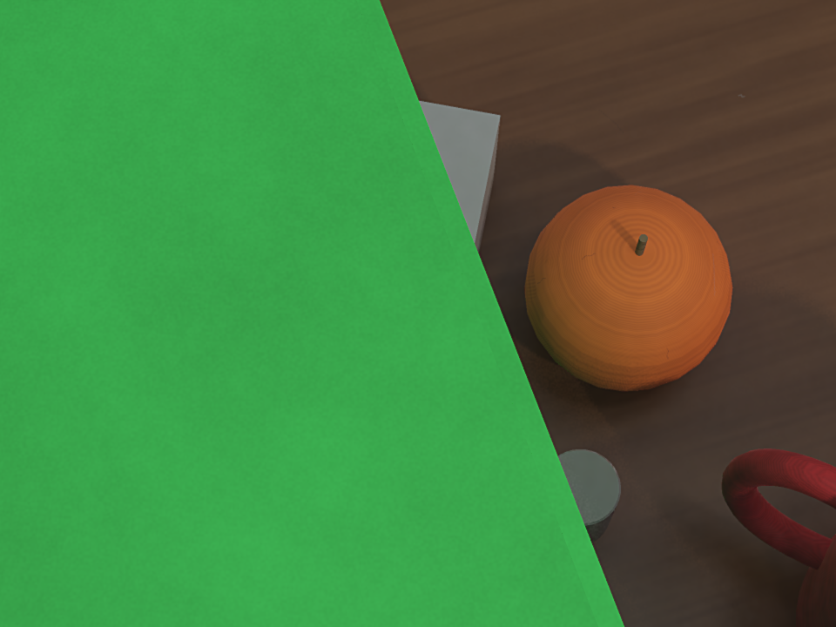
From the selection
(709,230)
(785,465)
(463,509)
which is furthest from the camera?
(709,230)

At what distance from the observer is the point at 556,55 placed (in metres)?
0.612

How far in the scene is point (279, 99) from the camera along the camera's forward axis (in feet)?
1.080

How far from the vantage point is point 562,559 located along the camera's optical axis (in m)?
0.300

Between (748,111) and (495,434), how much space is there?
0.325 metres

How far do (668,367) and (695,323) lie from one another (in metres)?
0.016

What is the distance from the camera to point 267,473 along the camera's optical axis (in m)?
0.305

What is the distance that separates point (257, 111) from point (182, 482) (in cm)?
7.0

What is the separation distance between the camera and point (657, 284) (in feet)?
1.716

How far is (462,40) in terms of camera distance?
2.015 ft

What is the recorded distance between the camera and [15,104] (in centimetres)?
32.8

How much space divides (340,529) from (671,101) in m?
0.338

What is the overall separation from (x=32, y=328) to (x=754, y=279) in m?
0.323

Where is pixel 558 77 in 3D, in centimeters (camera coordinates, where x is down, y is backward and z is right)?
(-7.9, -60.9, 4.7)

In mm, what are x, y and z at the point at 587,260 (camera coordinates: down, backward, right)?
(-15, -527, 49)

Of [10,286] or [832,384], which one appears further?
[832,384]

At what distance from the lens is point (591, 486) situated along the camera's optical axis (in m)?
0.531

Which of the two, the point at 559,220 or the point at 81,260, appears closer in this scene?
the point at 81,260

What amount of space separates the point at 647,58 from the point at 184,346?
1.098 ft

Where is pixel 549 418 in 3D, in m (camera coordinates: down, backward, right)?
(0.033, -0.567, 0.041)

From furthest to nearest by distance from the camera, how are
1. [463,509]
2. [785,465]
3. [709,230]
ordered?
1. [709,230]
2. [785,465]
3. [463,509]

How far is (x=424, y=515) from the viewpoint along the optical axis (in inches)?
11.90

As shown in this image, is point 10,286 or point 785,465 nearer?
point 10,286
